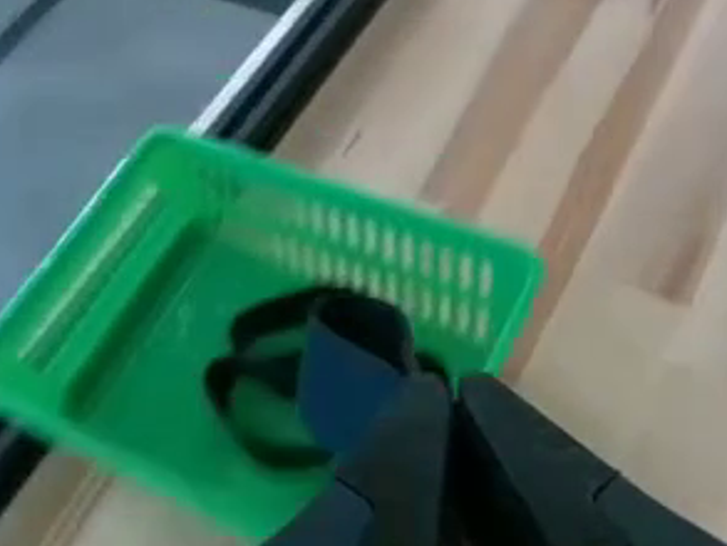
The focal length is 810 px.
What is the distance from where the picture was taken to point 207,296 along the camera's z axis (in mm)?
312

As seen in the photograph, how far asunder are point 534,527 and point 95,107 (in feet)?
5.48

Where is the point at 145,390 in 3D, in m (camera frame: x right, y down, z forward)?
(-0.079, 0.043, 0.294)

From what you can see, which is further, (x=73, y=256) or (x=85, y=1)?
(x=85, y=1)

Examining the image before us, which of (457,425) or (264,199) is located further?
(264,199)

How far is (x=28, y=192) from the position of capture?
1.52m

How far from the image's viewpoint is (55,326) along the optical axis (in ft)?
0.89

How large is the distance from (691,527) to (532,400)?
215mm

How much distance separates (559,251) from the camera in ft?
1.00

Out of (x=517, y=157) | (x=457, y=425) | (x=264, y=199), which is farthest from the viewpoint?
(x=517, y=157)

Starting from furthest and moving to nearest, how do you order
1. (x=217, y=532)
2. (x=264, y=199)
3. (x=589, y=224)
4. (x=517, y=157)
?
1. (x=517, y=157)
2. (x=589, y=224)
3. (x=264, y=199)
4. (x=217, y=532)

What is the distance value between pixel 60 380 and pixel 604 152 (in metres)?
0.23

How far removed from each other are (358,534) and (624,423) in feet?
0.73

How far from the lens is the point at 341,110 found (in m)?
0.36

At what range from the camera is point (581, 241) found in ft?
1.01

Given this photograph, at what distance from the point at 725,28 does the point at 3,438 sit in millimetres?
340

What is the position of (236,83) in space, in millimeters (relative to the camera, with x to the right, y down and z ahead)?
(-56, -85, 360)

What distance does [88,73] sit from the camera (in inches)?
65.78

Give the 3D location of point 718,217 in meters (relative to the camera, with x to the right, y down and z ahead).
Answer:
(0.135, -0.021, 0.303)

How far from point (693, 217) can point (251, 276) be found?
0.17 meters

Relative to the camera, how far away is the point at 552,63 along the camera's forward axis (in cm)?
35.8

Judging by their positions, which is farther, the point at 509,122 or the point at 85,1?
the point at 85,1

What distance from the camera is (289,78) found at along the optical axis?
352mm
